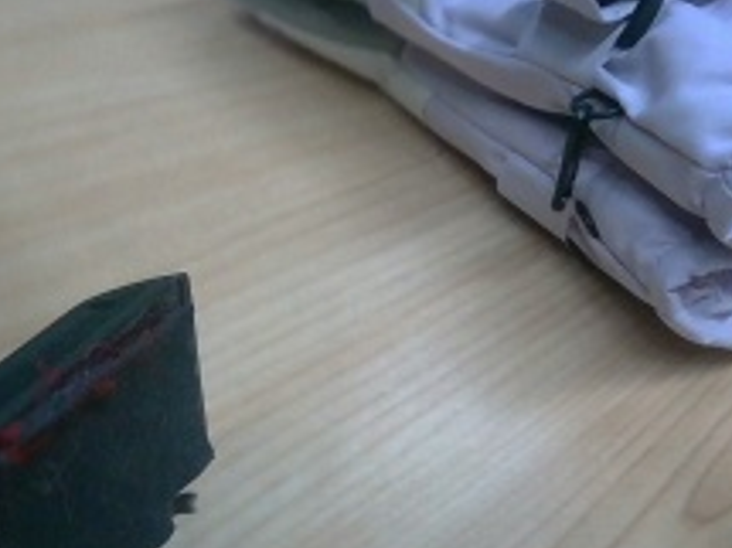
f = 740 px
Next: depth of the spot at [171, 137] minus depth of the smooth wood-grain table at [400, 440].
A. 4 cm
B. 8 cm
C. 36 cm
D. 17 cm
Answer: B
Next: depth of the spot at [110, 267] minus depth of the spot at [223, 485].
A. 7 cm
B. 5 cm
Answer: B
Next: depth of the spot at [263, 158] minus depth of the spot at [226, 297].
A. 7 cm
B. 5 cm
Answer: B
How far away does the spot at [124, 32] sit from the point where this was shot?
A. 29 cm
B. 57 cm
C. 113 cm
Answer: A
